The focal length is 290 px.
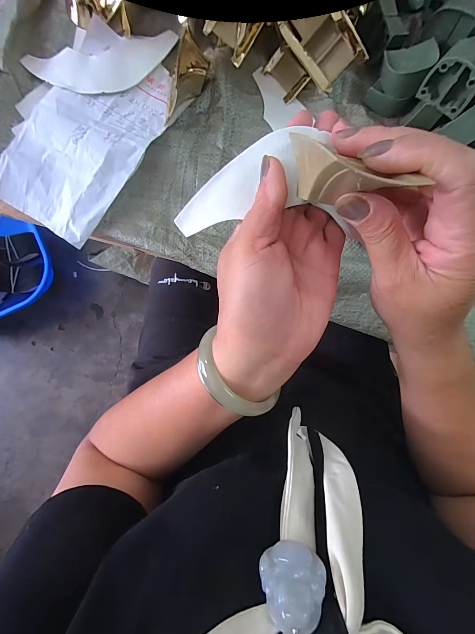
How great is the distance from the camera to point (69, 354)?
1.002 metres

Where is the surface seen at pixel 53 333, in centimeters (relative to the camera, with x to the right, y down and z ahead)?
(-64.4, 5.9, 100.5)

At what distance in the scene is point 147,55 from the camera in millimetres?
307

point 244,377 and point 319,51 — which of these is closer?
point 244,377

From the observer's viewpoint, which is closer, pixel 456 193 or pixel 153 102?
pixel 456 193

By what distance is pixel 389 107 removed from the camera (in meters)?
0.302

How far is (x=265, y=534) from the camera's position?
0.161 meters

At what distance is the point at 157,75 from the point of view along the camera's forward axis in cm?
30.7

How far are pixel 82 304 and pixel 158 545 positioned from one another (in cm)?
100.9

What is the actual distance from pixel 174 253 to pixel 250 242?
0.460 feet

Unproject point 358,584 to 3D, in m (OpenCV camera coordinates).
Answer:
(0.059, 0.131, 0.141)

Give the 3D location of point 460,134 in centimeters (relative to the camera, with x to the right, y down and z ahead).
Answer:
(21.3, -17.4, 27.4)

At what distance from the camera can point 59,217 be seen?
0.938 ft

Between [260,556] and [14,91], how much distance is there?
0.466m

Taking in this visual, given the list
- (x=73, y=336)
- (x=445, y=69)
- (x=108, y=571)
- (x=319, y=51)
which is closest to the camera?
(x=108, y=571)

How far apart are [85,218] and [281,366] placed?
23.8 centimetres

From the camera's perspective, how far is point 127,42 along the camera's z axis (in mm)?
303

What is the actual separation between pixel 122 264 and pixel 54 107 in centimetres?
62.3

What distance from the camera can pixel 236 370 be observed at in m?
0.178

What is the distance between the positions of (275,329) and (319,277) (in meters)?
0.049

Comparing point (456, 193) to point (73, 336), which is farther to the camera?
point (73, 336)

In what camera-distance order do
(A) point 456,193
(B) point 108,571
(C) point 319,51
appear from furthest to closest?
1. (C) point 319,51
2. (B) point 108,571
3. (A) point 456,193

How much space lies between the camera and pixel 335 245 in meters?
0.189
